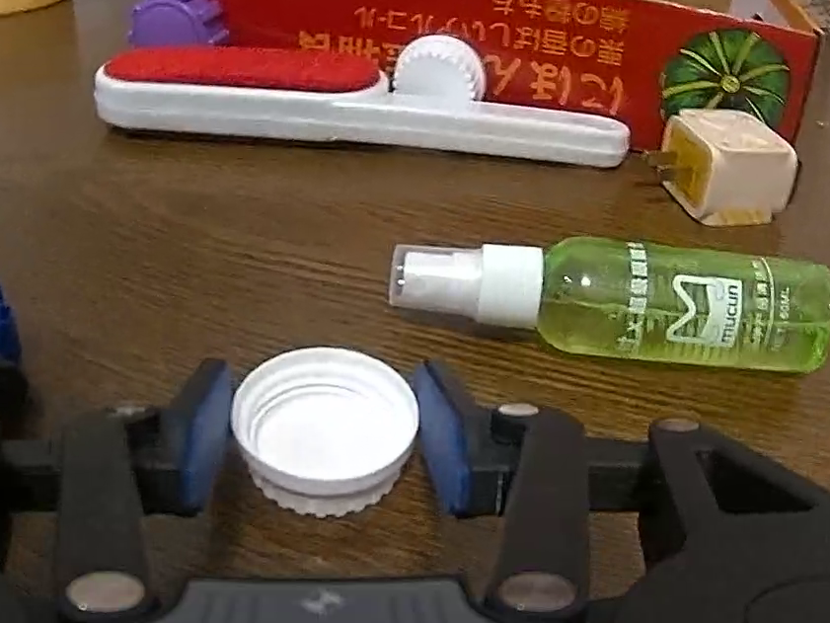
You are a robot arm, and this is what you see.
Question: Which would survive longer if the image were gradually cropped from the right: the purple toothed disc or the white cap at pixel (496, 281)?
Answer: the purple toothed disc

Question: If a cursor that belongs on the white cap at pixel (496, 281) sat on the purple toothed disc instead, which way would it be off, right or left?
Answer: left

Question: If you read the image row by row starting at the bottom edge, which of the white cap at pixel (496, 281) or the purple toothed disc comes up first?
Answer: the white cap

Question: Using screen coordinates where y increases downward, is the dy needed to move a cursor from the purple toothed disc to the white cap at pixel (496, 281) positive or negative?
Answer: positive

